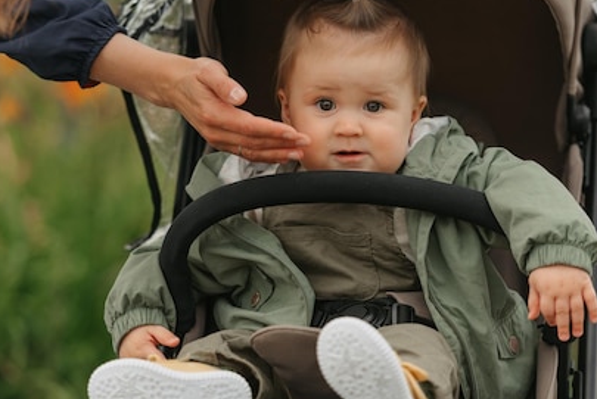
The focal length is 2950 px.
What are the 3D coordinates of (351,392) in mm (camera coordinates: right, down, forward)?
(80, 291, 4444)

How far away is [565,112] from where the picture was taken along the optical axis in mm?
6268

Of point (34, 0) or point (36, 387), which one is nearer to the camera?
point (34, 0)

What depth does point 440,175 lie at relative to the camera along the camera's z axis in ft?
18.3

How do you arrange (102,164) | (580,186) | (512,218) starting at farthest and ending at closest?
(102,164)
(580,186)
(512,218)

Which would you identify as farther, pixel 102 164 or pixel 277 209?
pixel 102 164

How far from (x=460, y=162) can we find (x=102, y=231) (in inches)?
162

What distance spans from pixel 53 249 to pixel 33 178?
0.61 metres

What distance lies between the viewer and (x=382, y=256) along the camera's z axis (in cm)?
554

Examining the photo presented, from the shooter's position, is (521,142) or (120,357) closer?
(120,357)

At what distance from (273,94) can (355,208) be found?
1.11 metres

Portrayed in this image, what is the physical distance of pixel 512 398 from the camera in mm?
5329

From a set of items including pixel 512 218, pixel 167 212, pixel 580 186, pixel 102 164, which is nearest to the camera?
pixel 512 218

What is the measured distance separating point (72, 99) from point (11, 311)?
1.38 meters

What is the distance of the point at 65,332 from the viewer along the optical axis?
9139mm

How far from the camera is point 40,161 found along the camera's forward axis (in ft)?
32.7

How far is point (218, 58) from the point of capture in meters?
6.36

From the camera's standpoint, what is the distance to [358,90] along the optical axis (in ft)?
18.2

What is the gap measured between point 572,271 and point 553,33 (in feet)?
5.22

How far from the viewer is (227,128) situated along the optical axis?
5226mm

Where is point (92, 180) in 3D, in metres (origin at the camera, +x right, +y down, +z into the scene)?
(-0.70, -0.06, 9.98)

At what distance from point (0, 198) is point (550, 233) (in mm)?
4628

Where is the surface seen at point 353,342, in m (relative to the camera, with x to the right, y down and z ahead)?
(0.08, 0.21, 4.33)
